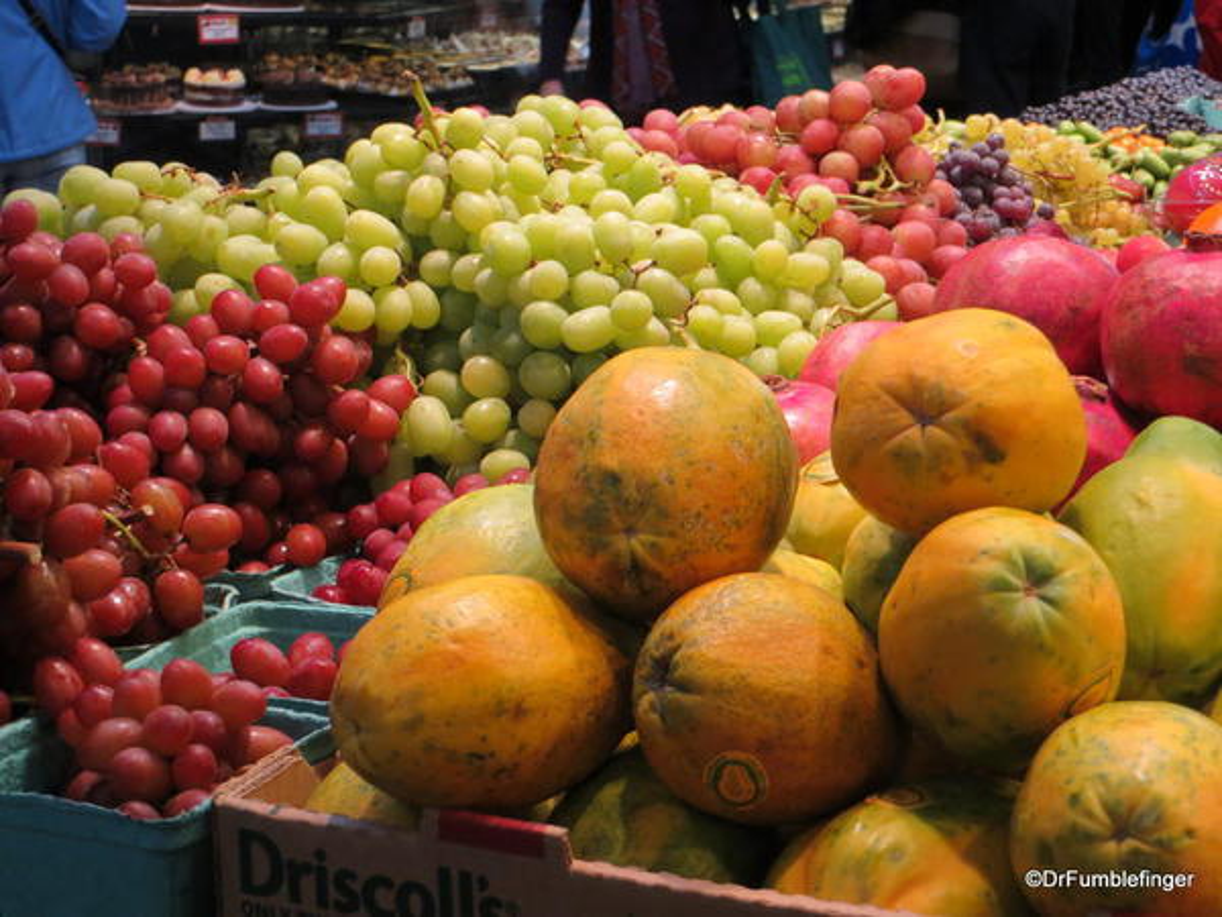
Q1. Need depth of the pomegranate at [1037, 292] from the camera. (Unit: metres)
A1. The depth is 1.072 m.

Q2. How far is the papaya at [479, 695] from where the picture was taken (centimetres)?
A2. The camera is 84.0 cm from the papaya at [479, 695].

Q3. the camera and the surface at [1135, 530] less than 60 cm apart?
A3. No.

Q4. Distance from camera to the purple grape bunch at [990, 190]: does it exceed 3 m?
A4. No.

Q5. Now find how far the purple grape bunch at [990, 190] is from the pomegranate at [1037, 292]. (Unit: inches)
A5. Straight line: 31.4 in.

